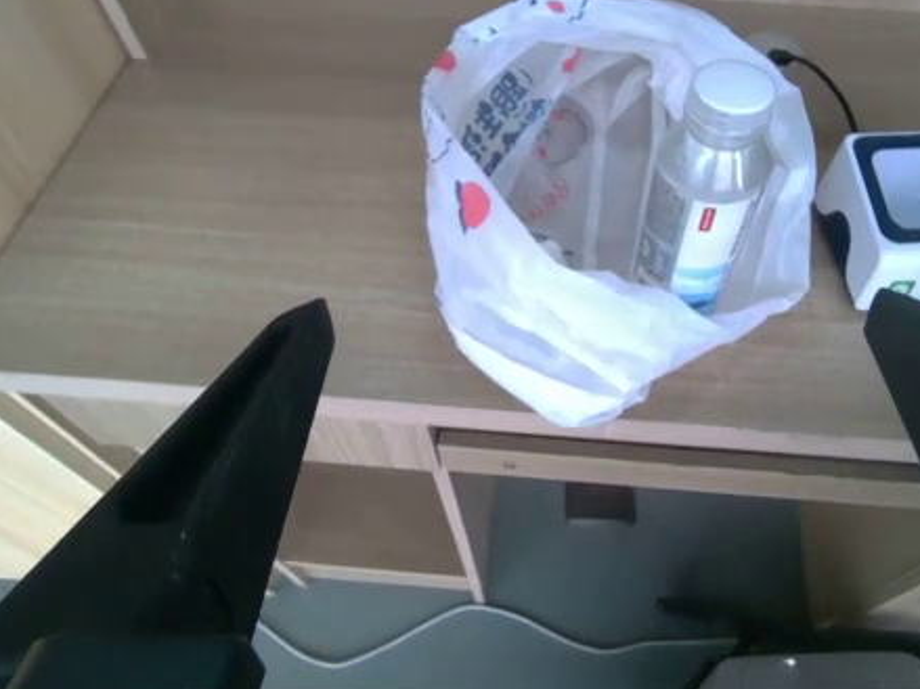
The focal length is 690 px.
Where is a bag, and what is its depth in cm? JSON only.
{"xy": [558, 80], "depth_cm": 53.1}
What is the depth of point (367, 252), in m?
0.48
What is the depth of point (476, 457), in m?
0.51
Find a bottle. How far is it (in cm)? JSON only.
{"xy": [715, 164], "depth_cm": 31.7}
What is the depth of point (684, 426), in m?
0.42
